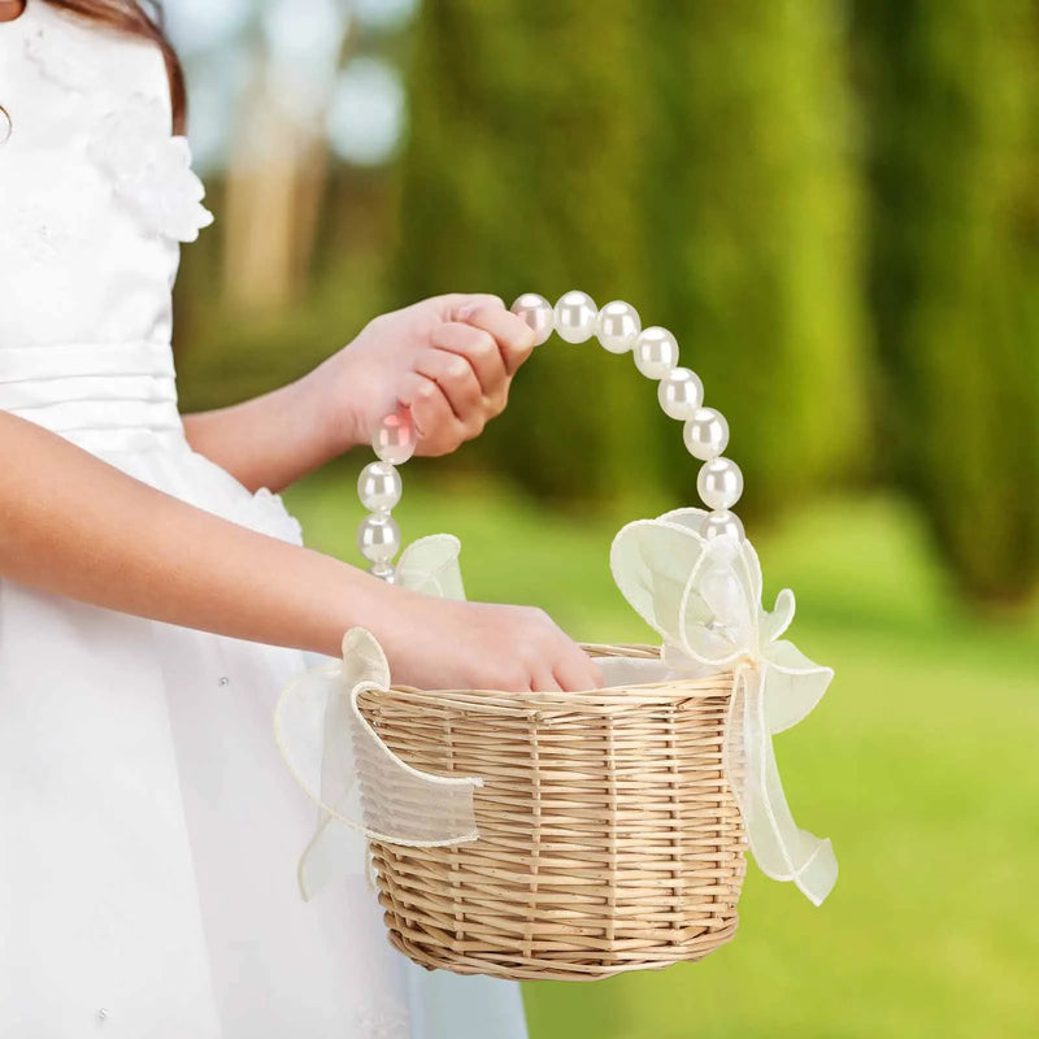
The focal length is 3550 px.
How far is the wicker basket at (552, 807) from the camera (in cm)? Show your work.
Opposite edges: (370, 848), (747, 845)
True span ≈ 15.5 cm
Span in the image = sqrt((747 - 370)^2 + (848 - 845)^2) = 377 px
Depth = focal length * true span / span in the image = 3550 * 15.5 / 377 = 146.0 cm
